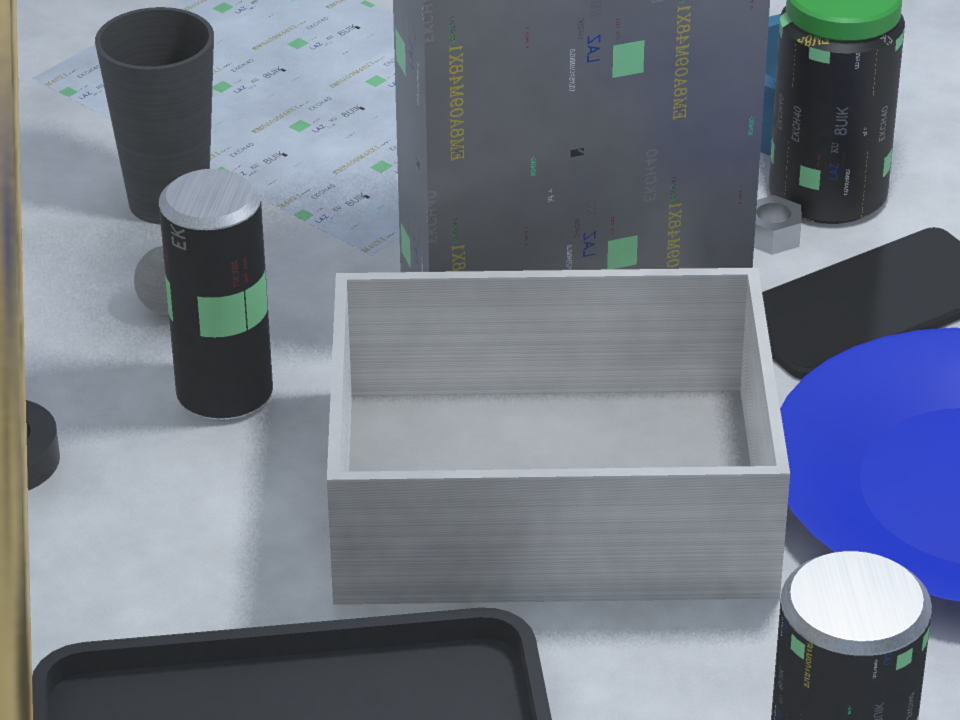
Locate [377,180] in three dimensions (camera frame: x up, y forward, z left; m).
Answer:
(0.109, 1.721, 0.062)

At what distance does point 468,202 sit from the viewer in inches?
59.97

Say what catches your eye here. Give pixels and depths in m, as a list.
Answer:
- nut [777, 225]: 1.652 m
- phone [864, 300]: 1.609 m

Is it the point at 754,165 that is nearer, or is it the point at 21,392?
the point at 21,392

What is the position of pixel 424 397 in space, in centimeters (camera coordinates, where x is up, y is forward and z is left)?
(-2.0, 155.0, 3.0)

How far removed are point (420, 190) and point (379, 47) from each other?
1.108ft

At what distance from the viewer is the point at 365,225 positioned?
168.4 centimetres

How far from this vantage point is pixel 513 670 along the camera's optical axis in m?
1.38

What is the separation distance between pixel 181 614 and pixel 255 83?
1.622 feet

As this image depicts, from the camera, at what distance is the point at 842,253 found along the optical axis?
5.443ft

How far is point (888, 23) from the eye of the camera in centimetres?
160.5

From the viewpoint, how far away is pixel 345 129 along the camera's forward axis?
1.77m

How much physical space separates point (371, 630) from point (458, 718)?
0.07m

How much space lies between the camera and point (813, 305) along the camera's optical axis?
5.267ft

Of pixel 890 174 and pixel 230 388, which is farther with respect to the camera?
pixel 890 174

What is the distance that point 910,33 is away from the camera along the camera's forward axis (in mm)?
1853

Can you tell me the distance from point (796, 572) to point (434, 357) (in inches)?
13.19

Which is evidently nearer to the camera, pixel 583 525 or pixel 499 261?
pixel 583 525
